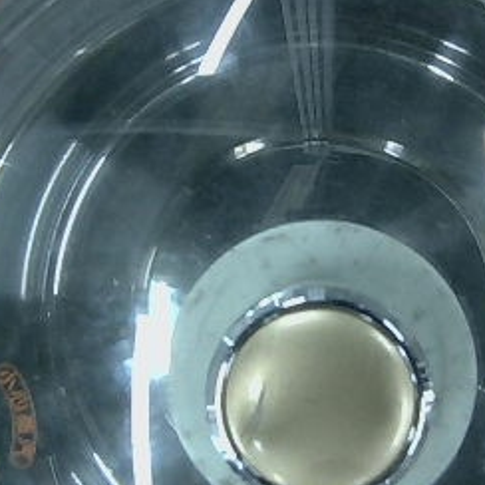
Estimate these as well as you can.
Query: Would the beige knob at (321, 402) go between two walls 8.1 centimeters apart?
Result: Yes.
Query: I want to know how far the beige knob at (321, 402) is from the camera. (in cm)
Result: Looks like 17.8 centimeters.
